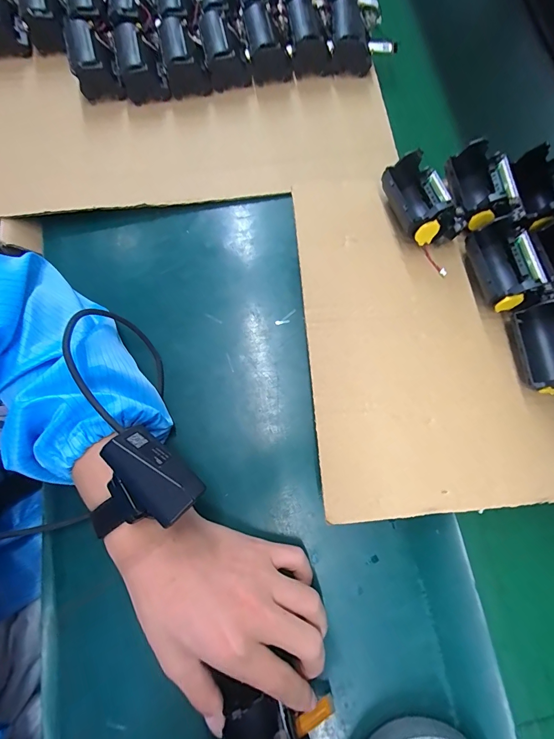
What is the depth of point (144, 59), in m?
0.35
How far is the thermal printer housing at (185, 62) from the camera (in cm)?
37.4
